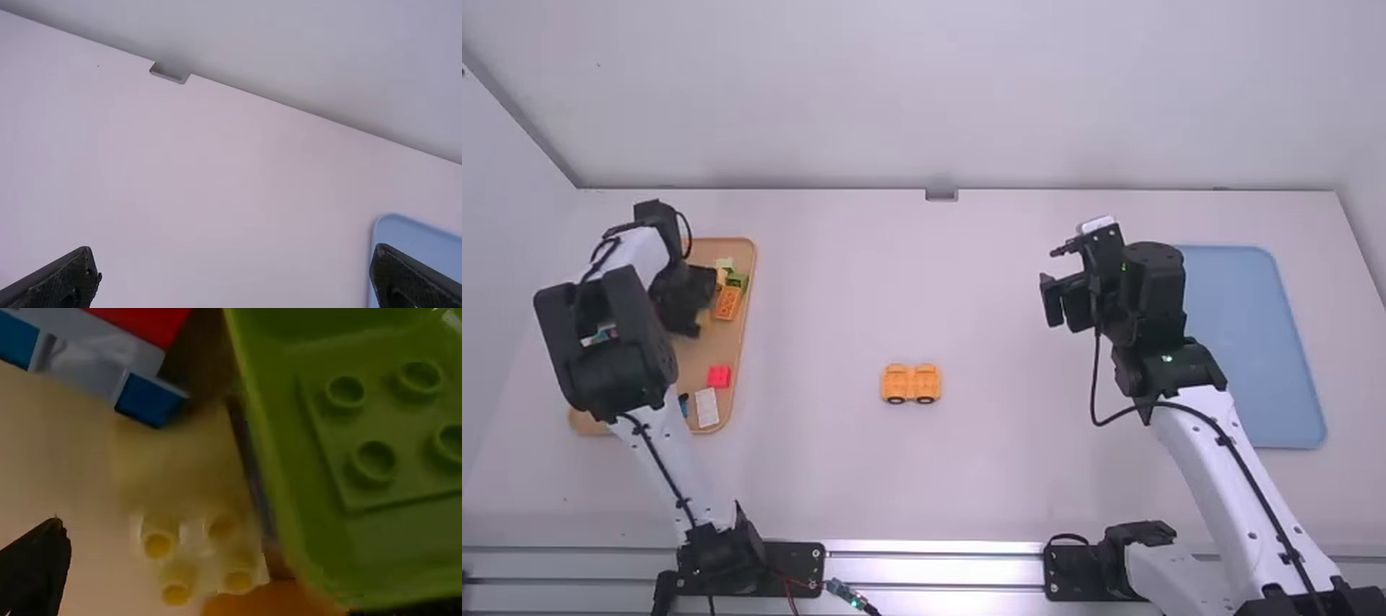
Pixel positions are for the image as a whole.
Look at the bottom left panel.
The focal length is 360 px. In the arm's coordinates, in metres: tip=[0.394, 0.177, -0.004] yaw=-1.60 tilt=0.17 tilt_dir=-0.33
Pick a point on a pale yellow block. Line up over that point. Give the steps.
Pale yellow block: at (188, 540)
Where the gripper would land: (197, 539)
Offset right in the image ≈ -0.003 m
Offset up in the image ≈ 0.001 m
Image right, in the arm's axes = (cos(yaw), sin(yaw)) = (cos(-1.60), sin(-1.60)) = (-0.029, -1.000)
Image up, in the arm's axes = (-sin(yaw), cos(yaw)) = (1.000, -0.029)
Move = offset right * image right + offset up * image up = -0.003 * (-0.029, -1.000) + 0.001 * (1.000, -0.029) = (0.001, 0.003) m
New position = tip + move = (0.394, 0.177) + (0.001, 0.003) = (0.395, 0.180) m
Distance to move = sqrt(0.001^2 + 0.003^2) = 0.003 m
Lined up to begin with (within 0.02 m)? 0.003 < 0.02, so yes
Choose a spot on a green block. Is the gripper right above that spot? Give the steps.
Green block: at (372, 407)
Where the gripper would land: (197, 539)
Offset right in the image ≈ 0.039 m
Offset up in the image ≈ 0.037 m
Image right, in the arm's axes = (cos(yaw), sin(yaw)) = (cos(-1.60), sin(-1.60)) = (-0.029, -1.000)
Image up, in the arm's axes = (-sin(yaw), cos(yaw)) = (1.000, -0.029)
Move = offset right * image right + offset up * image up = 0.039 * (-0.029, -1.000) + 0.037 * (1.000, -0.029) = (0.036, -0.040) m
New position = tip + move = (0.394, 0.177) + (0.036, -0.040) = (0.430, 0.137) m
Distance to move = sqrt(0.036^2 + (-0.040)^2) = 0.054 m
Lined up (within 0.02 m)? 0.054 >= 0.02, so no
